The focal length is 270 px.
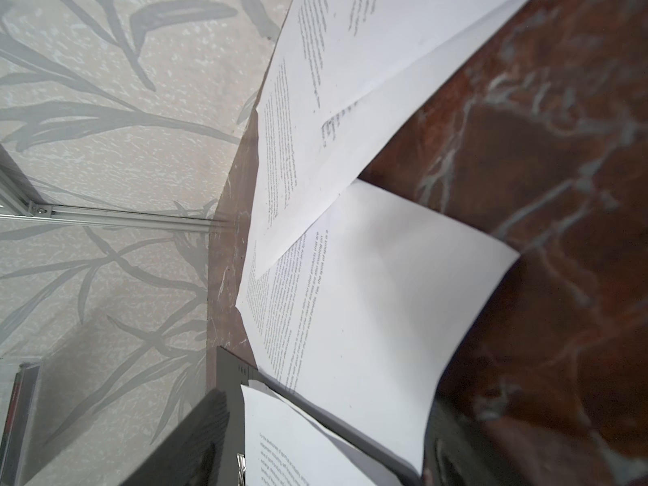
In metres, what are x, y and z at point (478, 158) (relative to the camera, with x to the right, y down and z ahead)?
(0.051, -0.026, 0.091)

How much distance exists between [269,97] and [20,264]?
2.387 feet

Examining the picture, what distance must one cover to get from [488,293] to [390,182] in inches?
2.44

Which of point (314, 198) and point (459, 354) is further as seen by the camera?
point (314, 198)

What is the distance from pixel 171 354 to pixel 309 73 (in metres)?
0.740

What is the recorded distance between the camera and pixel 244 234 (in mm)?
376

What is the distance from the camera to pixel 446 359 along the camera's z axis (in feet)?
0.317

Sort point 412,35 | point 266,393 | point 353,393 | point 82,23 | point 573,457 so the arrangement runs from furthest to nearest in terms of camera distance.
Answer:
point 82,23, point 266,393, point 353,393, point 412,35, point 573,457

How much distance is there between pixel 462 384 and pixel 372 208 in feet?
0.256

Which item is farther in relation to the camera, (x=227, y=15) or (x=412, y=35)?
(x=227, y=15)

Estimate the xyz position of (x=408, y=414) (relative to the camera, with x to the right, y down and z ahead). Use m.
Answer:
(0.034, 0.064, 0.109)

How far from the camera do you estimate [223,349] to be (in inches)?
17.89

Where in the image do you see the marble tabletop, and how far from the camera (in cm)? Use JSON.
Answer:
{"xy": [615, 273], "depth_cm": 6.2}

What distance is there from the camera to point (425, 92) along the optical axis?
0.365 feet

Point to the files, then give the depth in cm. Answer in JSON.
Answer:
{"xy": [384, 295], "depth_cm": 12.6}

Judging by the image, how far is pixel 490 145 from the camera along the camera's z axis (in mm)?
88

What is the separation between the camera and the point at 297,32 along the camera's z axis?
23.7 centimetres

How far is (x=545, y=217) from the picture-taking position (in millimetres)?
74

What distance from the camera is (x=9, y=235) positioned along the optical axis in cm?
61.3
